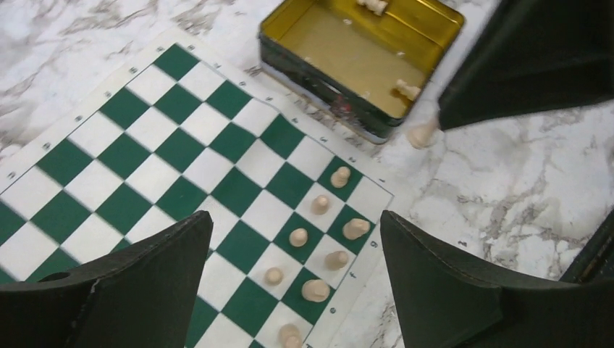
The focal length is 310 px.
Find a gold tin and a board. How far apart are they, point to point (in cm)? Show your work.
Gold tin: pixel (339, 51), depth ≈ 37.3 cm
Board: pixel (182, 141), depth ≈ 31.3 cm
Gap in the image plane ≈ 20.0 cm
Depth gap = 37.3 − 31.3 = 6.0 cm
Straight-line distance = √(gap in the image plane² + depth gap²) = √(20.0² + 6.0²) = 20.9 cm
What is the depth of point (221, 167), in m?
0.31
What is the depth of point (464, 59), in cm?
18.5
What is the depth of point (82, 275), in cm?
7.5
